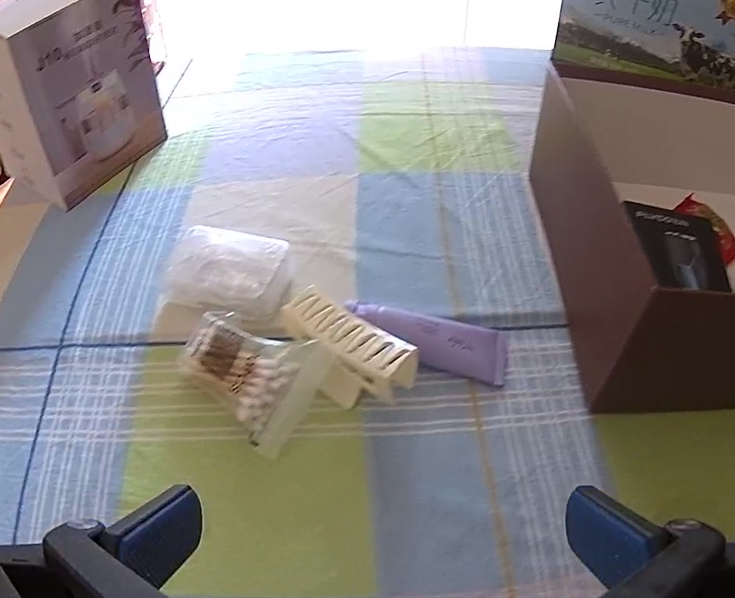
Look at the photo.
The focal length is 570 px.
Depth to the surface at <459, 490>, please. In metres, please. Round it. Tell me briefly.
=> Close to 0.31 m.
Depth to the surface at <285, 299>, please. In metres, please. Round it. Tell me briefly.
=> Close to 0.41 m.
Depth to the surface at <6, 285>, please. In metres, please. Round it. Tell me briefly.
=> Close to 0.42 m.
Depth to the surface at <482, 223>, please. In metres, please. Round it. Tell me briefly.
=> Close to 0.46 m.
Depth to the surface at <499, 457>, please. In metres, please. Round it. Tell me briefly.
=> Close to 0.33 m.
Depth to the surface at <37, 90>, please. In metres, please. Round it. Tell me briefly.
=> Close to 0.39 m.
Estimate depth: the surface at <515, 58>. In metres, please. Round it. Answer in a sentence.
=> It's roughly 0.67 m from the lens.
how far between the surface at <459, 490> and the surface at <6, 285>
In metres, please. Round it. Tell me briefly.
=> Around 0.40 m.
